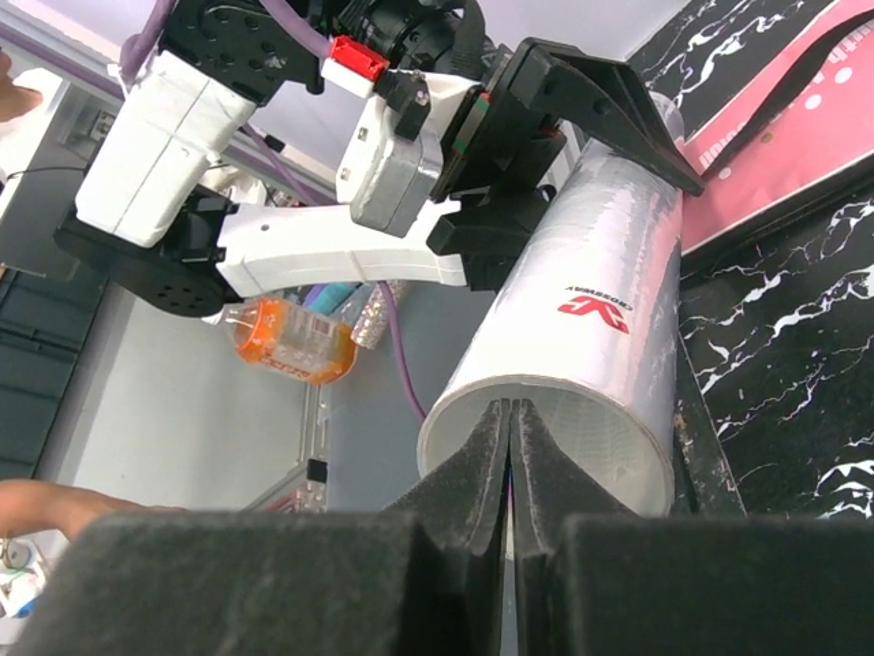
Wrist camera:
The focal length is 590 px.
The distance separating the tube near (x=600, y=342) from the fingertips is three centimetres.
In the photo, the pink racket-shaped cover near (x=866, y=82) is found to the right of the gripper.
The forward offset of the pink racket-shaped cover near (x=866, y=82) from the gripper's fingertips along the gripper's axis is thirty-one centimetres.
